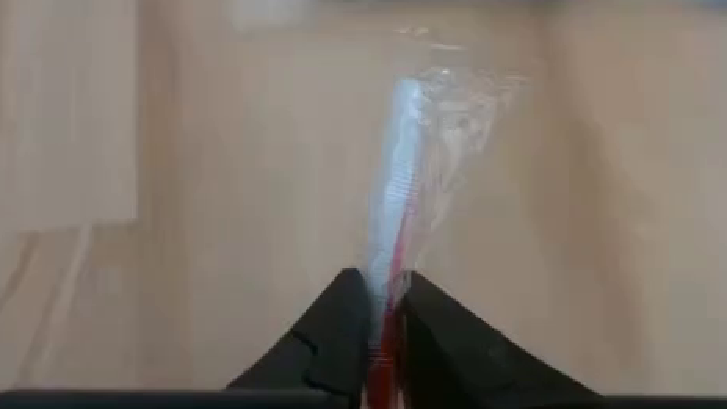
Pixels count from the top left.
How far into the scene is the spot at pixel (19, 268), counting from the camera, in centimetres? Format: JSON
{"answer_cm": 14.0}
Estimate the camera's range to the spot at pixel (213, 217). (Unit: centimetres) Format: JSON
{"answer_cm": 14.5}
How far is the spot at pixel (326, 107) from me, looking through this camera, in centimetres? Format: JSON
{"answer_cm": 15.4}
